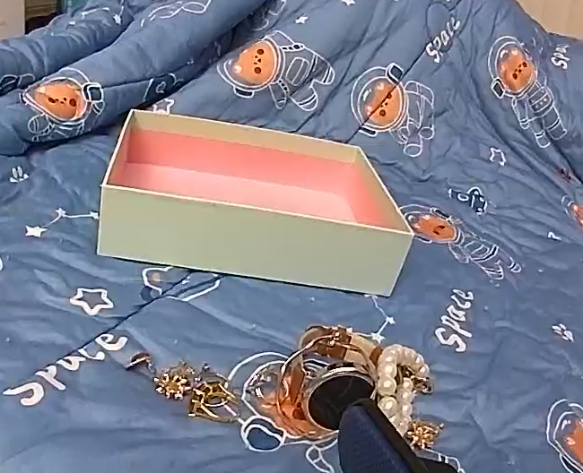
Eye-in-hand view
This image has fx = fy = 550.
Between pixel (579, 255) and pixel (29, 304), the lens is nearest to pixel (29, 304).
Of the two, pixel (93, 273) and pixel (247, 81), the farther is pixel (247, 81).
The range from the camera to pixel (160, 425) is 22.3 cm.
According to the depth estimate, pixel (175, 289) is 32.0 cm from the camera.
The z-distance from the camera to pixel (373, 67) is 56.3 cm.
